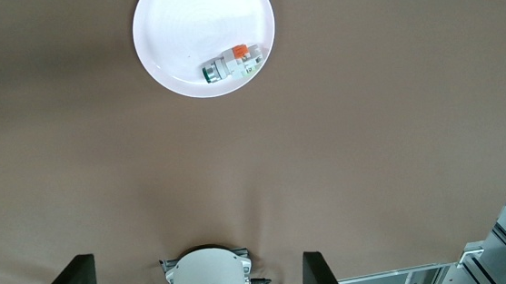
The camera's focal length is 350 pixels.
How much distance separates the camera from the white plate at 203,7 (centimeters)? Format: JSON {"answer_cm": 45.1}
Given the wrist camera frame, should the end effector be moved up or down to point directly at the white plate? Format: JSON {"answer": "up"}
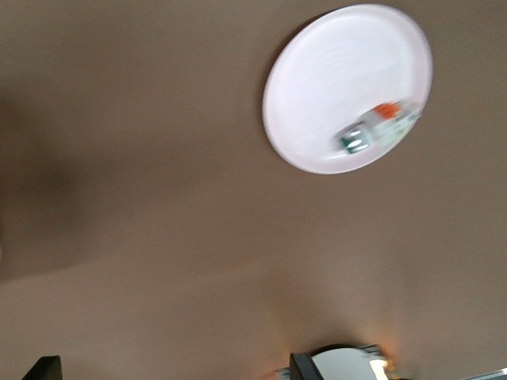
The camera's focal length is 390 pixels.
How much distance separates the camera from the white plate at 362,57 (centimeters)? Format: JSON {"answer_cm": 41.7}
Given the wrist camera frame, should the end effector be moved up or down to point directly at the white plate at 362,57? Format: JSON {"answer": "up"}
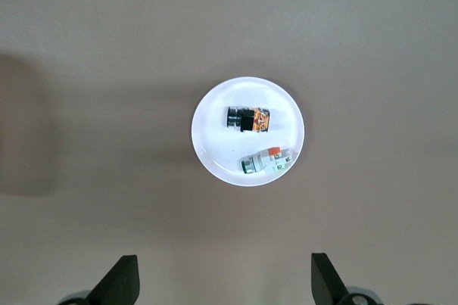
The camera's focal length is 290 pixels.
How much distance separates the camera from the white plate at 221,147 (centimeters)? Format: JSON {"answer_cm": 50.4}
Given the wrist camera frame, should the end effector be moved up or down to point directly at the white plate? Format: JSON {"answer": "up"}
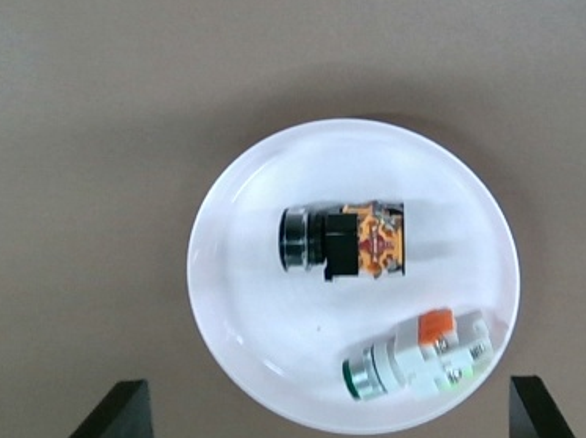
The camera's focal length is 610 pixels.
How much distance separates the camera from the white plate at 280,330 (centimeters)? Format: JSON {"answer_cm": 36.2}
